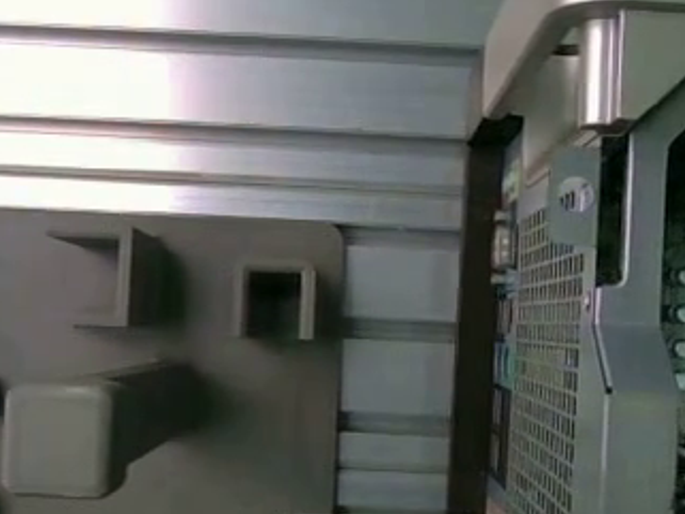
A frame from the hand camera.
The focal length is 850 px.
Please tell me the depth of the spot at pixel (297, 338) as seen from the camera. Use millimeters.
Somewhere near 343 millimeters.

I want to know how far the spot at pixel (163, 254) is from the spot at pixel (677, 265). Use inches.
It's about 8.3 inches.

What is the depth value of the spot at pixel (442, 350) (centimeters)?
Estimated at 35.8 centimeters.

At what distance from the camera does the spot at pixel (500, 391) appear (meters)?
I'd estimate 0.321 meters.

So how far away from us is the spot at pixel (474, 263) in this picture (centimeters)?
Maybe 34.1 centimeters.

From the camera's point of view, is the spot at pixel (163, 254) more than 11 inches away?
yes

